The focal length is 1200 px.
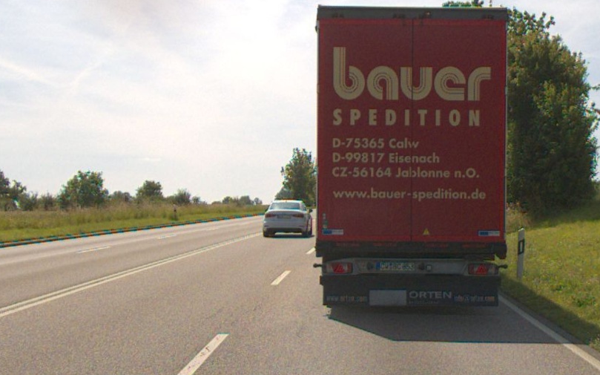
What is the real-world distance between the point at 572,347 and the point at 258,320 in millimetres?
4222

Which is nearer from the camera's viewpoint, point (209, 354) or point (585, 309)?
point (209, 354)

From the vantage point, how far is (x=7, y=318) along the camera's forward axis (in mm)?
15339

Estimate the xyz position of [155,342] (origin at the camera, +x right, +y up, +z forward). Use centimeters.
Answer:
(-150, -154, 1256)

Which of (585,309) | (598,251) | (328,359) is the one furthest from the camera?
(598,251)

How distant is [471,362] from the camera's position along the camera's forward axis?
11.2 meters

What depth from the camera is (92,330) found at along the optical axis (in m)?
13.7

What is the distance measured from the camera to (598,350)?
12200 mm

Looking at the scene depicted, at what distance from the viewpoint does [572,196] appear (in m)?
43.6

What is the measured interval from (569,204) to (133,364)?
34.8 meters

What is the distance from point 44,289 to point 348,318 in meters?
6.84

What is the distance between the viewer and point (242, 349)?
12.1 meters

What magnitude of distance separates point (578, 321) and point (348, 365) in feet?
16.9

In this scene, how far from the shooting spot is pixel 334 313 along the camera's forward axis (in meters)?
15.9

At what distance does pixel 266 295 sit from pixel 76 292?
3.09 metres

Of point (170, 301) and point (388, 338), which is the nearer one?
point (388, 338)

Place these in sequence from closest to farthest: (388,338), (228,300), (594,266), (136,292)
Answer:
(388,338) → (228,300) → (136,292) → (594,266)

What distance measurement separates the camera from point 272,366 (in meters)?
10.8

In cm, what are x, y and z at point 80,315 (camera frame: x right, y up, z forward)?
(-284, -157, 1566)

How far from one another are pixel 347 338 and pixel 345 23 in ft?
14.1

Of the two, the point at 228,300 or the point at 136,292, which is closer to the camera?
the point at 228,300

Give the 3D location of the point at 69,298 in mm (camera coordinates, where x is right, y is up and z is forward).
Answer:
(-3452, -1587, 18113)

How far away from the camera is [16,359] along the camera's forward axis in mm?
11277
